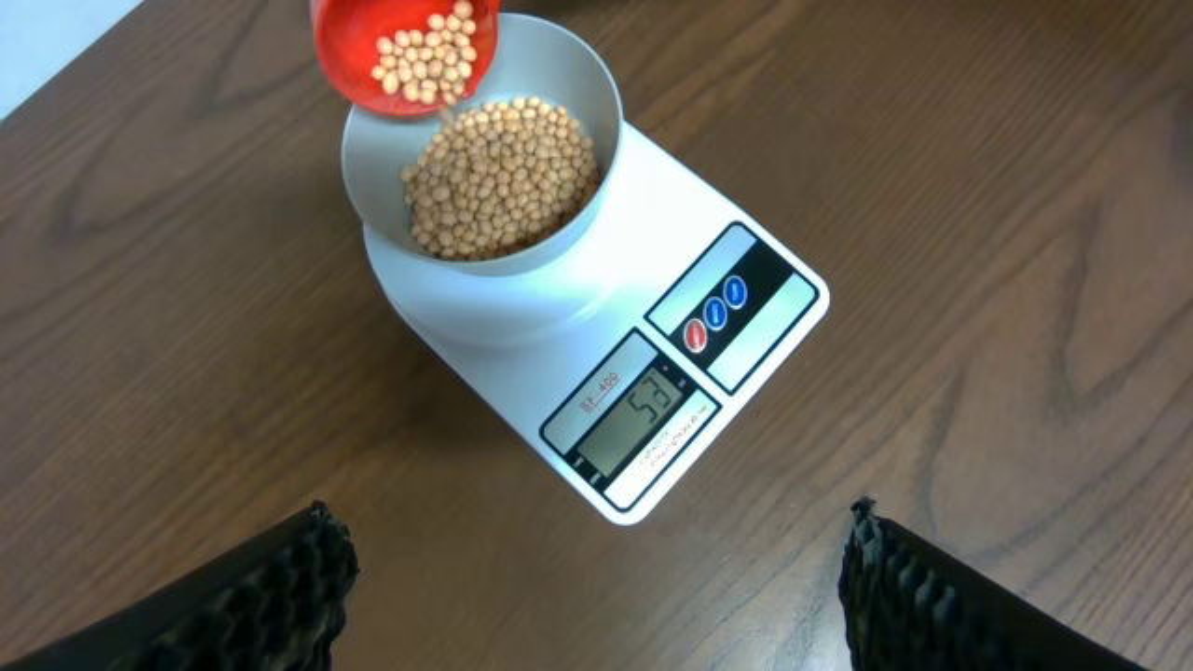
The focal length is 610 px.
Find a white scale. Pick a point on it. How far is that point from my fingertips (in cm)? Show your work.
Where the fingertips would meet: at (595, 550), depth ≈ 9.5 cm
White scale: at (619, 345), depth ≈ 28.6 cm
Ahead = object depth − fingertip depth = 28.6 − 9.5 = 19.1 cm
Right of the fingertips ≈ 0.9 cm
Down from the fingertips ≈ -2.9 cm
Distance = √(ahead² + right² + down²) = √(19.1² + 0.9² + (-2.9)²) = 19.3 cm
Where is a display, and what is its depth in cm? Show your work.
Location: (644, 407)
Edges: (593, 463), (668, 380)
Size in pixels = √((668 − 593)² + (463 − 380)²) = 112 px
Real size ≈ 5.1 cm
Distance = focal length × real size ÷ size in pixels = 610 × 5.1 ÷ 112 = 27.8 cm
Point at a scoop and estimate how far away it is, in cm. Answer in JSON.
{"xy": [349, 56], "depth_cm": 21.5}
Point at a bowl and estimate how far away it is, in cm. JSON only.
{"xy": [548, 66], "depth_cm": 27.8}
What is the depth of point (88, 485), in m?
0.316
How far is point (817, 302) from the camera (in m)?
0.290
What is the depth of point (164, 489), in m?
0.312
